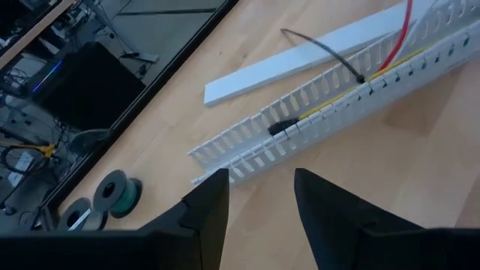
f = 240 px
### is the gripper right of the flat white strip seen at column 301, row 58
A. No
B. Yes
A

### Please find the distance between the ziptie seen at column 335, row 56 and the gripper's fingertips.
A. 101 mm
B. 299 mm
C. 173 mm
B

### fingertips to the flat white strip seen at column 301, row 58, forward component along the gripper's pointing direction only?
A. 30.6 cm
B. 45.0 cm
A

